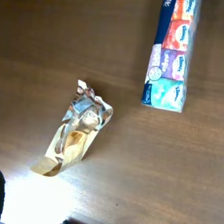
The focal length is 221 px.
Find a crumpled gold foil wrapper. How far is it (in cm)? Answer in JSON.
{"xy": [74, 137], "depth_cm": 43.9}
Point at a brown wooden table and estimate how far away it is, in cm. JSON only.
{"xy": [202, 163], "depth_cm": 41.6}
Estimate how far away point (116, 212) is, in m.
0.447
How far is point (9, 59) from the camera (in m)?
0.554
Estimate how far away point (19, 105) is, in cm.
53.2
